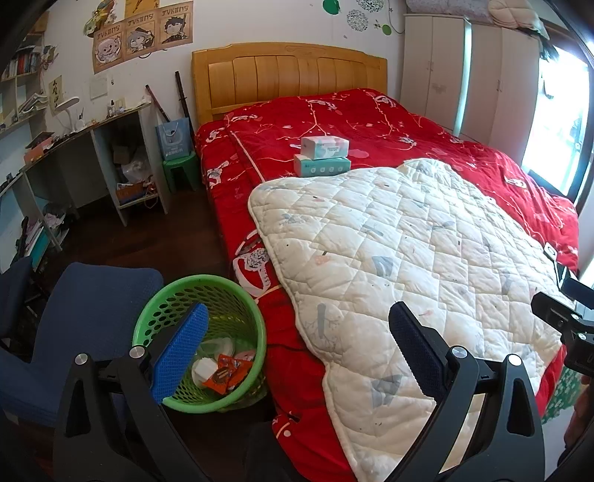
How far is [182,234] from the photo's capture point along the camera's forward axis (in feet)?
4.064

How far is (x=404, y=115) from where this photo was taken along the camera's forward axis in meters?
1.425

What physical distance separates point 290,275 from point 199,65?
1.673 metres

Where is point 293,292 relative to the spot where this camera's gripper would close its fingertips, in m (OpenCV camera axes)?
(-0.008, 0.048, 0.225)

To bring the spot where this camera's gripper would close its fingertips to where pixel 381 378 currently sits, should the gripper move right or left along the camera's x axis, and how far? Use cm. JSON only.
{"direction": "right", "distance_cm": 9.7}

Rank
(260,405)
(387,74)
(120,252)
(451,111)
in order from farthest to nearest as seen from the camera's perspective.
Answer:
(387,74) > (451,111) > (120,252) > (260,405)

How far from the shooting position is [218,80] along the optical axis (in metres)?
1.282

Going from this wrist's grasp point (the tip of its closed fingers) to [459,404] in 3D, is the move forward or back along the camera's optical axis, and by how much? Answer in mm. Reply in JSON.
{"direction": "back", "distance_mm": 91}

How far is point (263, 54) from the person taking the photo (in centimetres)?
128.3

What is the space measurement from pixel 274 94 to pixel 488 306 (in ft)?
5.950

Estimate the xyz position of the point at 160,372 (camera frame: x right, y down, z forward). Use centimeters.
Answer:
(-5.0, 4.8, 6.1)

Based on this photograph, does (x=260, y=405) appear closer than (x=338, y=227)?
No

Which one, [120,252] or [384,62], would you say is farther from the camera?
[384,62]

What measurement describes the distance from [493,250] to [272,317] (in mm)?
507

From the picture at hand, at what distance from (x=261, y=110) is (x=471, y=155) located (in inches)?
53.47

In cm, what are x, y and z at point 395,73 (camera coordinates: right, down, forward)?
(102.6, -176.9, 179.0)

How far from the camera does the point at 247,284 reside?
0.440 metres

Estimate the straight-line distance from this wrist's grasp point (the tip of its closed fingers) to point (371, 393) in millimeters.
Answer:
185

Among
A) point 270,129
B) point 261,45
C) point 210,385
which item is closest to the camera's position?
point 210,385

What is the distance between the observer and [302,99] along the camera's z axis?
140.3 cm

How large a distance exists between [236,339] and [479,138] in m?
2.282

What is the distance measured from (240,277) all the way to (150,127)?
1.391 m

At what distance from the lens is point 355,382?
0.740ft

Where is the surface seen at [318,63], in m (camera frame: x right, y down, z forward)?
(0.164, -1.451, 1.470)

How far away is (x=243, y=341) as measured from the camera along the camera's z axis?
1.851 ft

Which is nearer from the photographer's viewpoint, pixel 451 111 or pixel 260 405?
pixel 260 405

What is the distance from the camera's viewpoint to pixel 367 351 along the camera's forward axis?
0.800 feet
